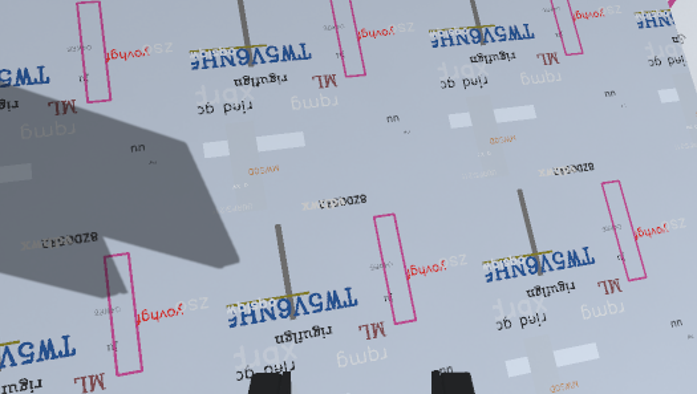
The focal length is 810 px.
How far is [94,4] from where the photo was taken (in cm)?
20.7

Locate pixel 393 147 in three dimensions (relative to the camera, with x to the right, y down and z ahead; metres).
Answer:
(0.012, -0.013, 0.214)

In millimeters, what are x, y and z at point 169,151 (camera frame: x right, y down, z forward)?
(-45, -11, 202)

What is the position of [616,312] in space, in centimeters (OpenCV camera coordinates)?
(7.1, 3.0, 21.5)

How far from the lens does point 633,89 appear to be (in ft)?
0.767

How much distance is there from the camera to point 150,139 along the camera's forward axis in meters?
0.202

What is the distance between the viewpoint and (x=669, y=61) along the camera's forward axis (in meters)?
0.239

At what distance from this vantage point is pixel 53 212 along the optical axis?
0.193 meters

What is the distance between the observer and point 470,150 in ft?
0.717

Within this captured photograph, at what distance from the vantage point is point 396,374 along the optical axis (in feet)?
0.655

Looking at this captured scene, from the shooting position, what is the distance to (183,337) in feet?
0.629

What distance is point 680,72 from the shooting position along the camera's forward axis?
23.9 centimetres
